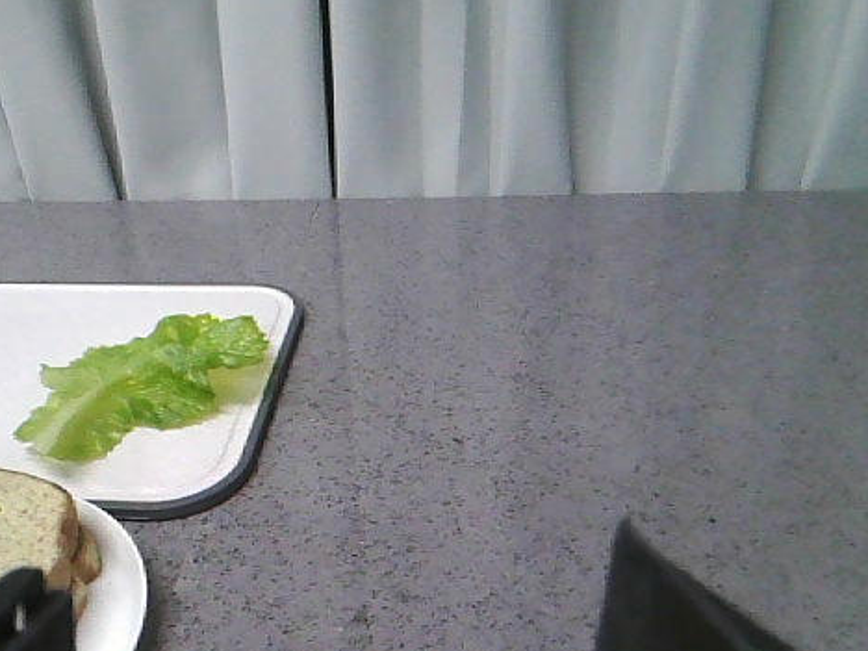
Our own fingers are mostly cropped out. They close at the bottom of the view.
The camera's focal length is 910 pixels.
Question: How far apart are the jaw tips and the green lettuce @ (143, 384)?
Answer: 40.7 cm.

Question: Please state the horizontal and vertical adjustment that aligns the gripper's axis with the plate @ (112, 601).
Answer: 8.7 cm left; 14.6 cm down.

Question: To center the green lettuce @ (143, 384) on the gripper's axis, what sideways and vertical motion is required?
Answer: 10.1 cm left; 11.3 cm down.

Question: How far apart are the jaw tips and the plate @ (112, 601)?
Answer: 27.6 cm.

